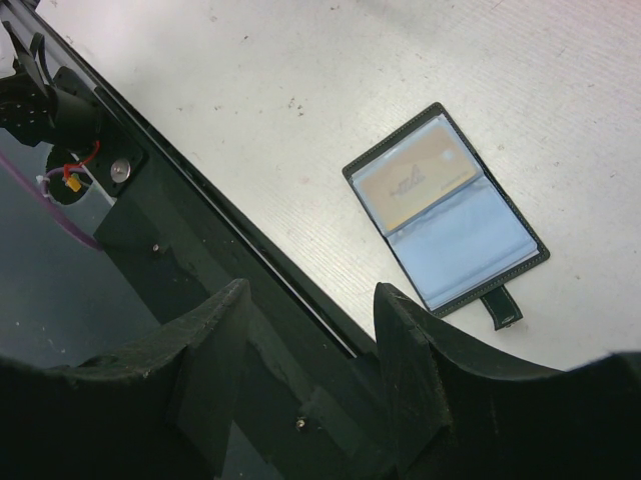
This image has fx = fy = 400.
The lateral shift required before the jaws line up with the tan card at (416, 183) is 86 millimetres to the right.
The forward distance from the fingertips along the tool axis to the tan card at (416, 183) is 171 millimetres.
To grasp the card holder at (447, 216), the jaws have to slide right.
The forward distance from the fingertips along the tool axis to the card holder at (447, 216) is 144 millimetres.
